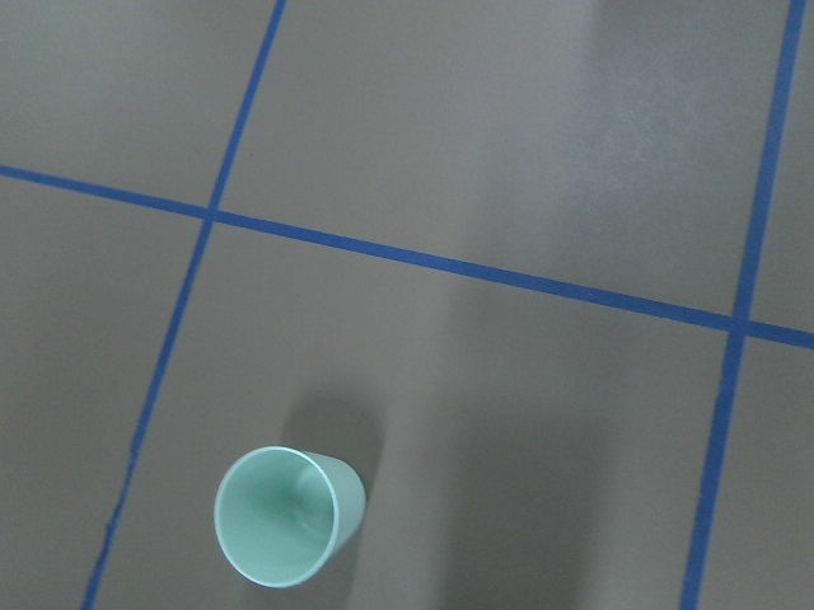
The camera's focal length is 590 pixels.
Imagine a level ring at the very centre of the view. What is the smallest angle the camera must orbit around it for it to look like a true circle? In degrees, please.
18
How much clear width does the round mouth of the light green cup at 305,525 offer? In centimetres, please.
7.2
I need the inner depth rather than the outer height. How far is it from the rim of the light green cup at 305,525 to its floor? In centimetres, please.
8.2
